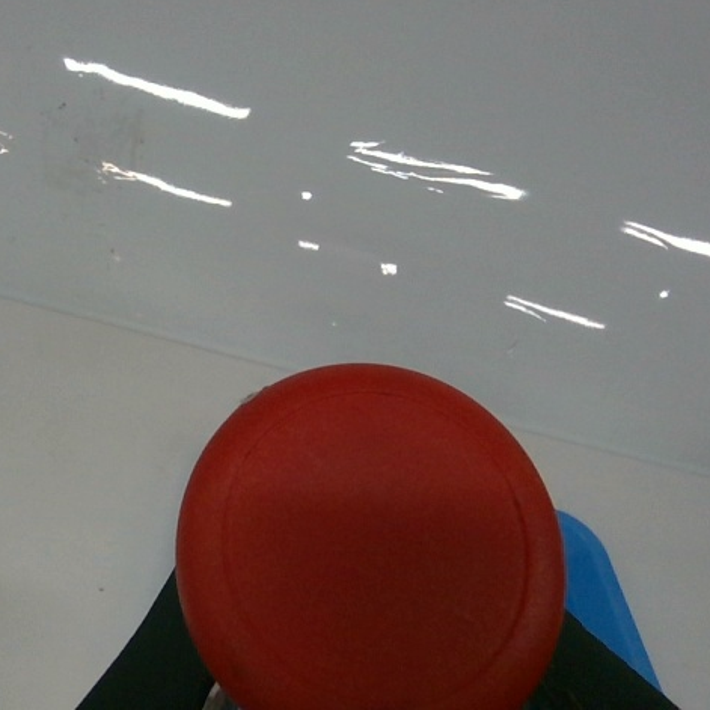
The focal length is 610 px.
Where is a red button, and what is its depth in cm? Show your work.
Position in the image: (371, 555)
Edges: (178, 537), (560, 537)
Size in the image = 560 - 178 = 382 px
True size: about 4.0 cm
Distance from the camera = focal length * true size / size in the image = 610 * 4.0 / 382 = 6.4 cm
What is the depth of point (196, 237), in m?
0.500
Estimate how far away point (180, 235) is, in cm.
50.0
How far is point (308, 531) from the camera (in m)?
0.063
